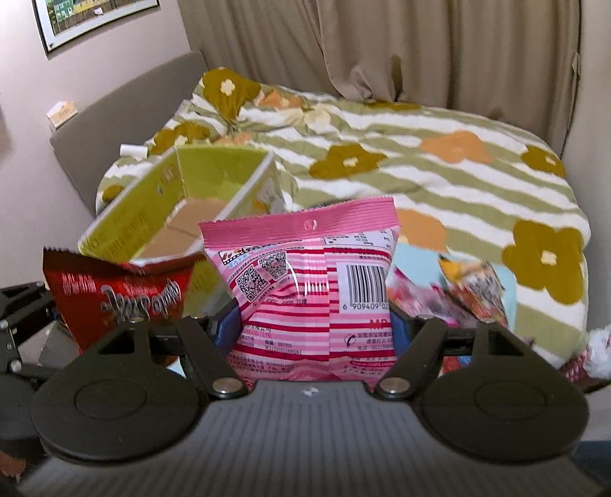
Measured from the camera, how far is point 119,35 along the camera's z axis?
96.6 cm

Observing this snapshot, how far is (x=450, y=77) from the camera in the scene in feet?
3.558

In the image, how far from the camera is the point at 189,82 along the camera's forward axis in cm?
140.4

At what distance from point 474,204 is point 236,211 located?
65.7 centimetres

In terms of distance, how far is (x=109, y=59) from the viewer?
97.9 cm

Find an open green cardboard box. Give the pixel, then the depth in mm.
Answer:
(222,164), 519 mm

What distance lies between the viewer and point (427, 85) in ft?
3.695

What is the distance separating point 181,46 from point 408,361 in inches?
78.26

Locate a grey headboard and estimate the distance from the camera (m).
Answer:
(126,126), 1.130 m

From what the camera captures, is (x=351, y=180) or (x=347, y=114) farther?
(x=347, y=114)

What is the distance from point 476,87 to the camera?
1029 mm

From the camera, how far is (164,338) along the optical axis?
0.256ft

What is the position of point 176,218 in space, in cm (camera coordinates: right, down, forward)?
(-27.8, -4.3, 55.1)

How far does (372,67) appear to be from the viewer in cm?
115.9

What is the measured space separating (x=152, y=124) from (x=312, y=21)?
0.977 meters

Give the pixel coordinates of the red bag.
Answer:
[115,291]

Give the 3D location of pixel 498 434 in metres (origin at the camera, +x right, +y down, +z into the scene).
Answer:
(0.036, 0.037, 0.035)

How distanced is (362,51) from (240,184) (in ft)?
3.447

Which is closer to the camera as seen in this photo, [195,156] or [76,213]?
[195,156]

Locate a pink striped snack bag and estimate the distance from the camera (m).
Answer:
(302,275), 0.119 m

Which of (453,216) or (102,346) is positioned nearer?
(102,346)
